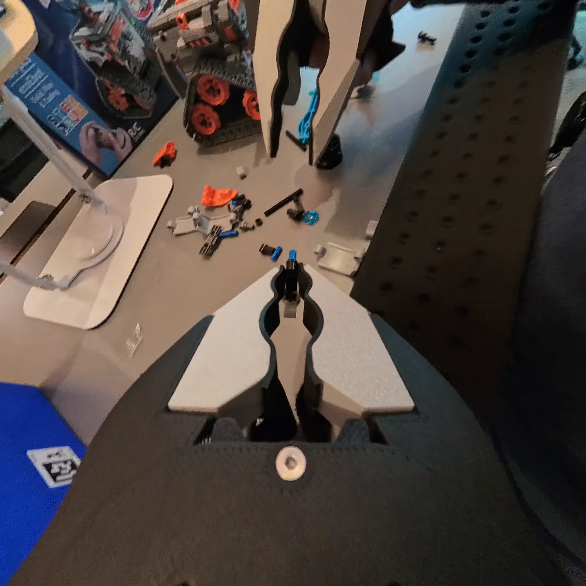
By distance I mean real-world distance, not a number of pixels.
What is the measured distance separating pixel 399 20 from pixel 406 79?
132 millimetres

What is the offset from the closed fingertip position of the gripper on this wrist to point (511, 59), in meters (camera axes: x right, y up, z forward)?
(0.197, 0.194, 0.069)

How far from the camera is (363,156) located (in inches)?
10.11

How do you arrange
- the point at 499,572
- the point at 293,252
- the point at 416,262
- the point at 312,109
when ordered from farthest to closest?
the point at 312,109 > the point at 416,262 > the point at 293,252 > the point at 499,572

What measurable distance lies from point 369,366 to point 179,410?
54 millimetres

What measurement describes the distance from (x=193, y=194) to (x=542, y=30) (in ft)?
1.262

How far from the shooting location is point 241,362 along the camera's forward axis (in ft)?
0.247

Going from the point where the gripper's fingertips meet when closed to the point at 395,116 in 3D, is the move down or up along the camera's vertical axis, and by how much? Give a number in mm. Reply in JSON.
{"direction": "up", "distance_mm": 175}

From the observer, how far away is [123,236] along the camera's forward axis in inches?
12.66

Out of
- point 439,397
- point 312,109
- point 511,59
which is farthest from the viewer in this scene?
point 312,109

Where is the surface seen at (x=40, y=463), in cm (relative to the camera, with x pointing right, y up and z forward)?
(-18.0, -12.1, 17.5)

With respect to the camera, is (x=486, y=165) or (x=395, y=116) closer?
(x=486, y=165)

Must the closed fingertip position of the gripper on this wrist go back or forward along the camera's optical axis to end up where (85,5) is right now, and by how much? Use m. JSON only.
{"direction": "forward", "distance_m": 0.161}

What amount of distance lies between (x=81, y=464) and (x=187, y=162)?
0.386 m

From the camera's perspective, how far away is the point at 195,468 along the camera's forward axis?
4.9 centimetres

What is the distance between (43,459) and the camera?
0.591 feet

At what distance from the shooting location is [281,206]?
0.861 feet

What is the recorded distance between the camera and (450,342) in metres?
0.151

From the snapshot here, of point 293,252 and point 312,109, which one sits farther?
point 312,109

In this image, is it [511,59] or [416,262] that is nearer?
[416,262]

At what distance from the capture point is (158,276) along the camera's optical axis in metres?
0.278

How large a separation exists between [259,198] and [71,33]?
1.082ft

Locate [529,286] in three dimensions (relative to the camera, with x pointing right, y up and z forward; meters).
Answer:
(0.150, 0.004, 0.157)

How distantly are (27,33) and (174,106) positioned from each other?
0.713ft

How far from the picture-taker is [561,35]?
0.216 meters

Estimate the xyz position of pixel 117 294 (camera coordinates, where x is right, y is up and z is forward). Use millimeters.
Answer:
(-200, -2, 281)

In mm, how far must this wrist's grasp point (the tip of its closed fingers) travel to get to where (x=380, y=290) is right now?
68
